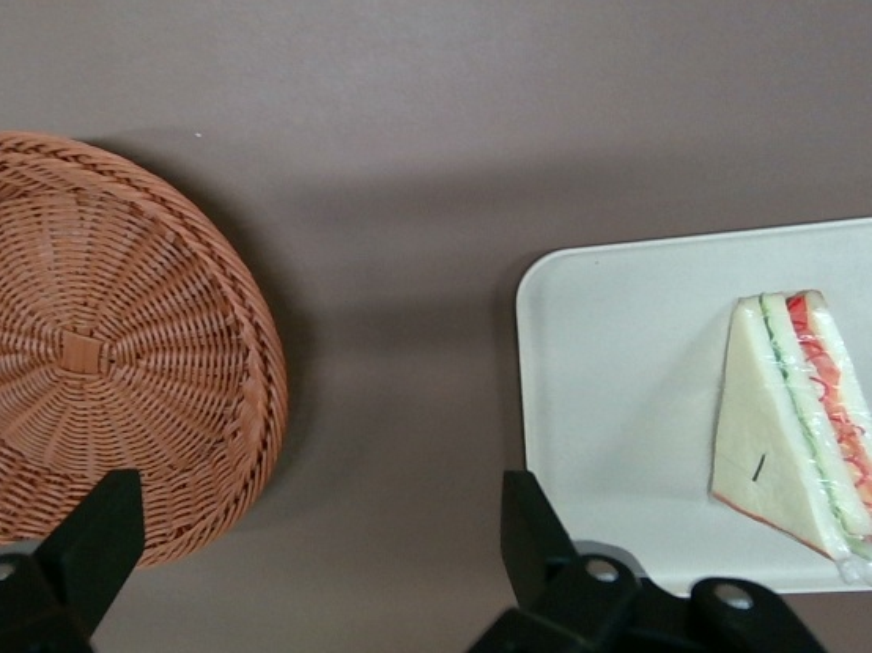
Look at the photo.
Can you see if the sandwich is left of the fingertips? Write 1 for yes and 0 for no.
0
Can you see if the round reddish-brown wicker basket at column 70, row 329 is left of the fingertips? Write 1 for yes and 0 for no.
1
Along the approach vector, what's the offset from the TCP to the sandwich?
0.157 m
